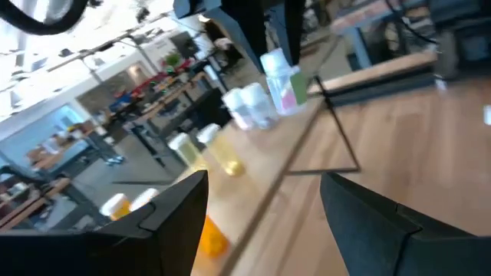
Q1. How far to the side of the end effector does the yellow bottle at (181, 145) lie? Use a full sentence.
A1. Centering the tool tip on the yellow bottle at (181, 145) calls for a sideways translation of 9.9cm left.

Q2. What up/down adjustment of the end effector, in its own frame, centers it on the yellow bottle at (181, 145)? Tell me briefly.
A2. It's 6.5cm down.

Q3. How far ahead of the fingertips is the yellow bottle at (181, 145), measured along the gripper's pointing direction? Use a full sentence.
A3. The remaining forward travel before the fingers are even with the yellow bottle at (181, 145) is 21.5cm.

